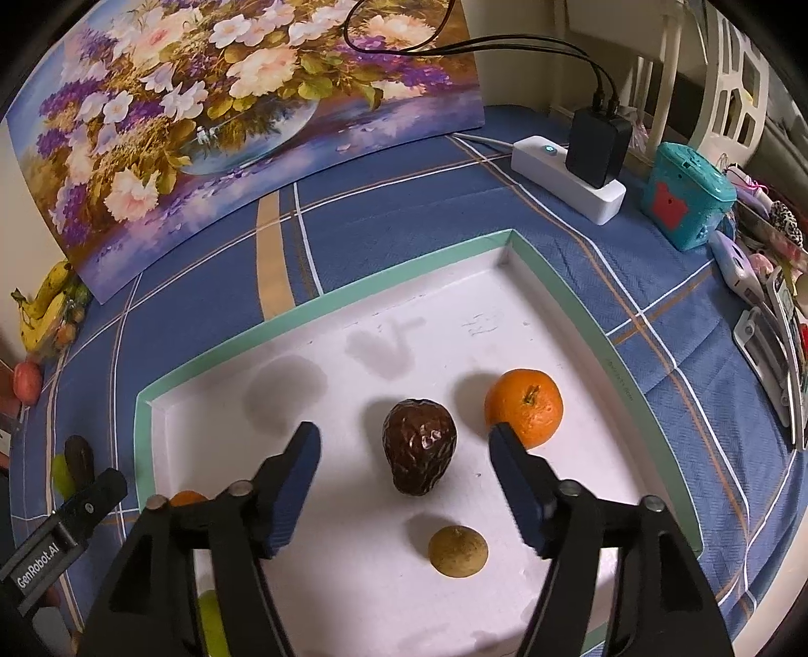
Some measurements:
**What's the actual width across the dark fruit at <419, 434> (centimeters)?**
3.3

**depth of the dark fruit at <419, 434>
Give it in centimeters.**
13.2

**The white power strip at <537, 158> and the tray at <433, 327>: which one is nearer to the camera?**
tray

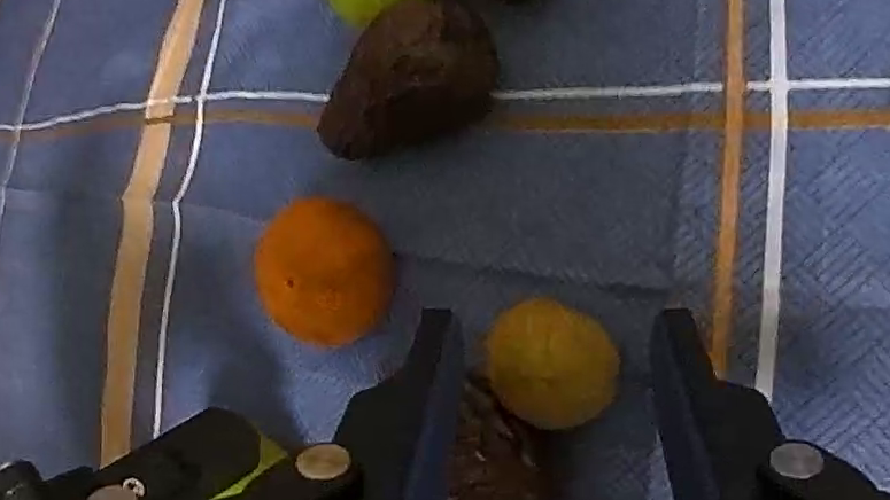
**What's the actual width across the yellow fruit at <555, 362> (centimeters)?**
2.7

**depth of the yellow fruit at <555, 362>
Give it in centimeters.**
12.8

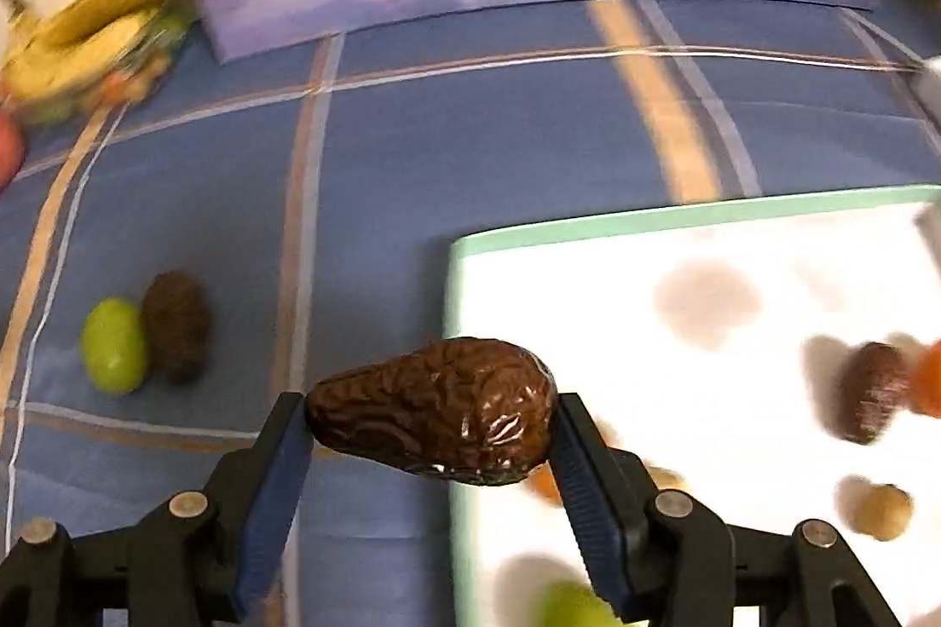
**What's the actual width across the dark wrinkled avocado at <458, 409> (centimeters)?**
2.9

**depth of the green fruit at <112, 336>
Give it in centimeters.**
23.3

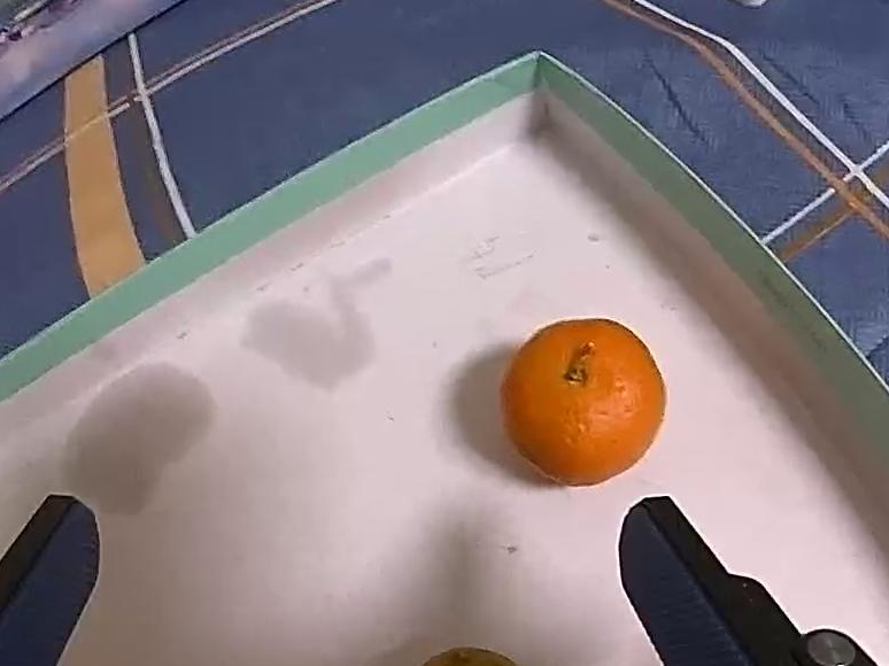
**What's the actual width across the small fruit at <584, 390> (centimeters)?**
3.7

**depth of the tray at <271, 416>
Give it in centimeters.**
20.8

